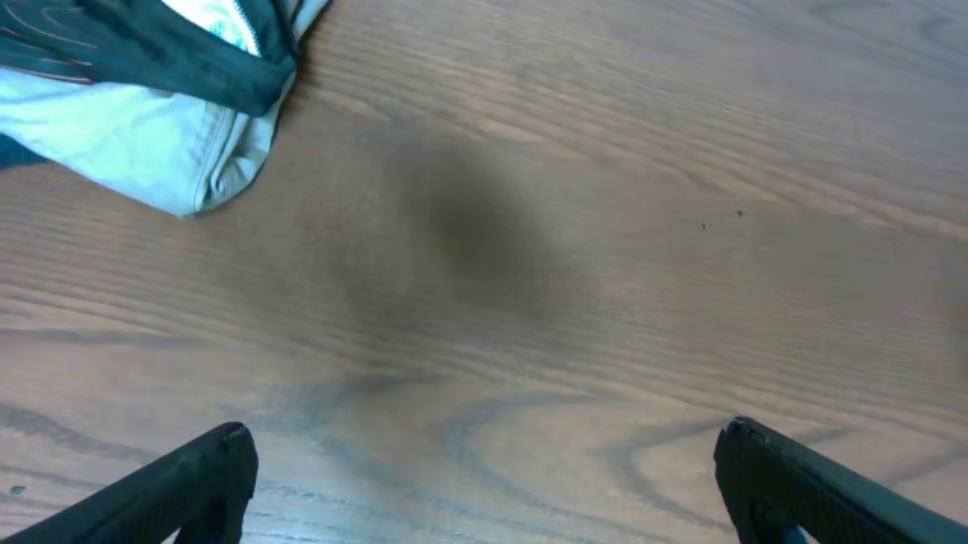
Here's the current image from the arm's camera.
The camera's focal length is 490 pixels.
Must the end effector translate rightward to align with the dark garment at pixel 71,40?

No.

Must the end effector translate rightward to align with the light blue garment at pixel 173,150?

No.

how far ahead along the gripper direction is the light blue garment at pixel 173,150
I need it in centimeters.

Approximately 20.9 cm.

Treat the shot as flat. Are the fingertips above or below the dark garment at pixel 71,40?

In the shot, the fingertips are below the dark garment at pixel 71,40.

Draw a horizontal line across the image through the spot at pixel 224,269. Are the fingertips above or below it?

In the image, the fingertips are below the spot at pixel 224,269.

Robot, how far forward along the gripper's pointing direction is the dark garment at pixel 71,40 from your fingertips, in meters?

It's 0.214 m.

